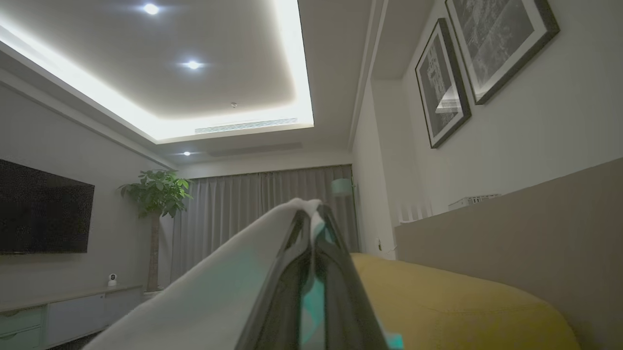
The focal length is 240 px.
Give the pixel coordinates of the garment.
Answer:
[219, 297]

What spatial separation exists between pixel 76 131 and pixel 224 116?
1.53 meters

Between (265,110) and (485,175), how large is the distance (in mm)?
2579

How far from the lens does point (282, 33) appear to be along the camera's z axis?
1965 mm

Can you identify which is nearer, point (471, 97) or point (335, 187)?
point (471, 97)

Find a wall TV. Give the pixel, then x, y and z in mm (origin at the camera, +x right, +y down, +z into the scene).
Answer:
(43, 208), at (-2344, 126, 1986)

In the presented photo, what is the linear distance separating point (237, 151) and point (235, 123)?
685 millimetres

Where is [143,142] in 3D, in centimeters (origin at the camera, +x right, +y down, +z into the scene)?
(-234.7, -72.9, 329.5)

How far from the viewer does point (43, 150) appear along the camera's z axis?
2069mm

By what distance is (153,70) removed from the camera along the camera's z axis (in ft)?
7.40

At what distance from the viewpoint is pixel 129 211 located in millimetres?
3013

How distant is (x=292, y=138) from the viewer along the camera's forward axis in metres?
3.59

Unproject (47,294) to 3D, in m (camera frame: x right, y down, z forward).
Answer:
(-2.314, 0.876, 1.970)

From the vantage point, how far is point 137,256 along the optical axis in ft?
10.01

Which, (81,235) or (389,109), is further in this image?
(81,235)

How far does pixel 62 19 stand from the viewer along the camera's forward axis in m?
1.67

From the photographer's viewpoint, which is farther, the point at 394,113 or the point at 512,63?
the point at 394,113

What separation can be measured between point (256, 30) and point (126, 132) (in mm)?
2268

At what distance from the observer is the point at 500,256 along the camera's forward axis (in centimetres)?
64.7
